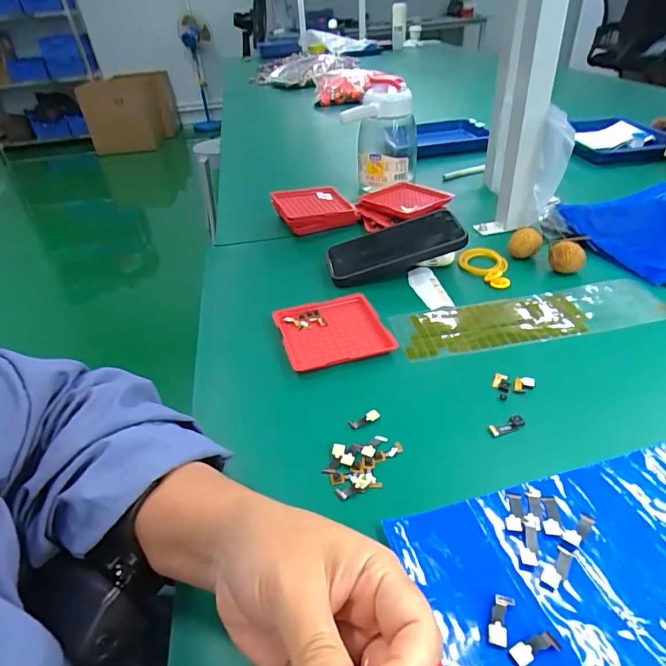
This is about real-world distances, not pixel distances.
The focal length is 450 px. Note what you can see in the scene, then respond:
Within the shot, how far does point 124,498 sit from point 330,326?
0.859 feet

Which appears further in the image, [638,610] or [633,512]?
[633,512]

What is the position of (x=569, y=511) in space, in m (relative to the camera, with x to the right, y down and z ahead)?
(0.149, 0.113, 0.285)

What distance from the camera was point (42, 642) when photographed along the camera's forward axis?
20.6 centimetres

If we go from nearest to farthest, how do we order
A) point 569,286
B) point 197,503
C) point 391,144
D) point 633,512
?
point 197,503
point 633,512
point 569,286
point 391,144

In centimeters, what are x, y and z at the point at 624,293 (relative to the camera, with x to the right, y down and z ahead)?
(30.2, -4.1, 46.9)

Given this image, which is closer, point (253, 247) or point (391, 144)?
point (253, 247)

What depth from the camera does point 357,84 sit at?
4.312ft

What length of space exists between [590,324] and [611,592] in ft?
0.866

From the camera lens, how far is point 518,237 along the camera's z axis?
529 millimetres

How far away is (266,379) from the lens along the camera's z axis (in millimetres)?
440

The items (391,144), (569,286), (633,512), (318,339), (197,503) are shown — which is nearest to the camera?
(197,503)

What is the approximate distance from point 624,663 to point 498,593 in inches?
2.44

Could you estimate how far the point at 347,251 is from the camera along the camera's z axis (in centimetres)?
54.7

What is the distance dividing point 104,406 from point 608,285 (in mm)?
491

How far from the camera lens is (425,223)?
21.39 inches

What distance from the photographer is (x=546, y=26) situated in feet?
1.511

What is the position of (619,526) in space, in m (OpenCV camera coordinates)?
(0.175, 0.118, 0.276)

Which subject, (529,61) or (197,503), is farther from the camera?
(529,61)

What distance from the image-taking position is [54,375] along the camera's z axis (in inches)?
11.18

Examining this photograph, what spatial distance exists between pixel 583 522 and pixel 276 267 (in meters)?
0.410

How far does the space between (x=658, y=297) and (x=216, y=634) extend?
0.496m

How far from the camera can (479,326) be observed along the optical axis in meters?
0.479
